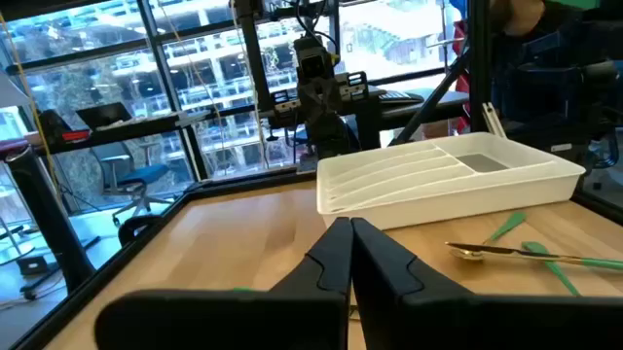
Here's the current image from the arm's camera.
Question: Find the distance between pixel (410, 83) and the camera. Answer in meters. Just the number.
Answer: 3.26

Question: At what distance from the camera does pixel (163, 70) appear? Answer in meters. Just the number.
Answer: 3.37

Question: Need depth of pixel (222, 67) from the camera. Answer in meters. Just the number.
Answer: 3.35

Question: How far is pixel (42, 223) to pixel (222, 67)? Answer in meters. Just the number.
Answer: 2.13

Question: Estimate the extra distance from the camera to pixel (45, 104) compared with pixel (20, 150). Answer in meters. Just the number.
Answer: 1.40

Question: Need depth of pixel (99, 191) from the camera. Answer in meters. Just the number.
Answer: 3.50

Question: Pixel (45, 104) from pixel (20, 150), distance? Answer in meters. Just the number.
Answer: 1.86

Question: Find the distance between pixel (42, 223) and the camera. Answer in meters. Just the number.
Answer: 2.03

